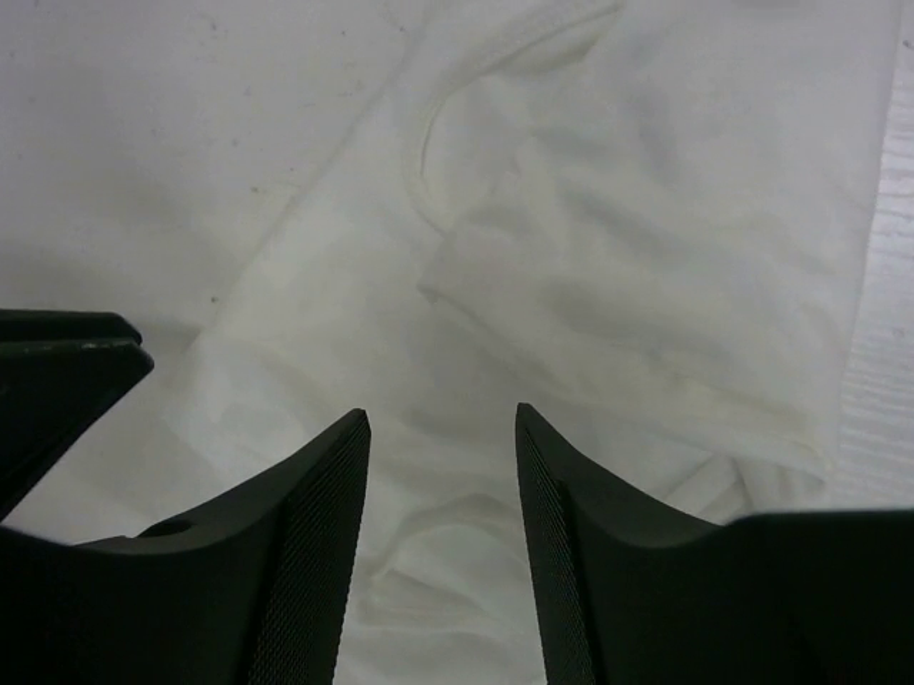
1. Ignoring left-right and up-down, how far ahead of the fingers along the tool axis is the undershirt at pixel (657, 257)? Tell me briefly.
43 millimeters more.
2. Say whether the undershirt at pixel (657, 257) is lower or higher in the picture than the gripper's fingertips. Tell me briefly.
The undershirt at pixel (657, 257) is higher in the picture.
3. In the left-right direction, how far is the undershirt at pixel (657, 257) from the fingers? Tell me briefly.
63 millimeters right or so.
